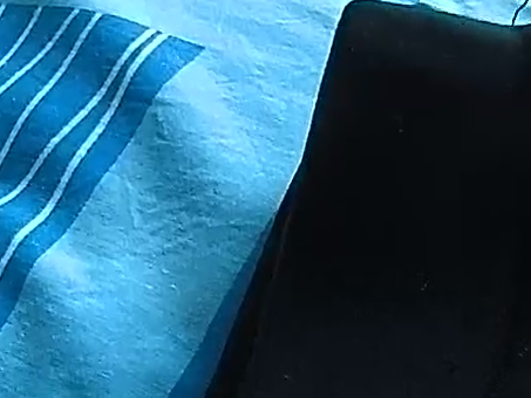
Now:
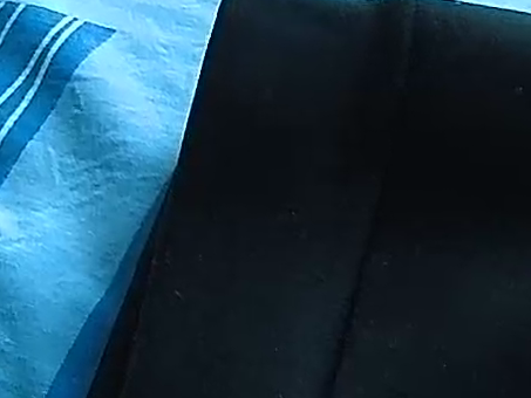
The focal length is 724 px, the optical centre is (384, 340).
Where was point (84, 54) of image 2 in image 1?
[169, 74]
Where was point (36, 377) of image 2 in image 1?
out of view
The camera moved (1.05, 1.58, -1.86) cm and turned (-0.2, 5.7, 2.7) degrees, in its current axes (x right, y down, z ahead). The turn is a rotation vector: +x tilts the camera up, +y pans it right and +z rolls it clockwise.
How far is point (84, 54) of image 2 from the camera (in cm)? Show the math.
Match in image 1: (169, 74)
Lens distortion: too large to triangulate
Estimated depth ~ 17.4 cm
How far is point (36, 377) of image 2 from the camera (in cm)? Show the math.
Match in image 1: out of view, so can't triangulate
Estimated depth ~ 13.3 cm
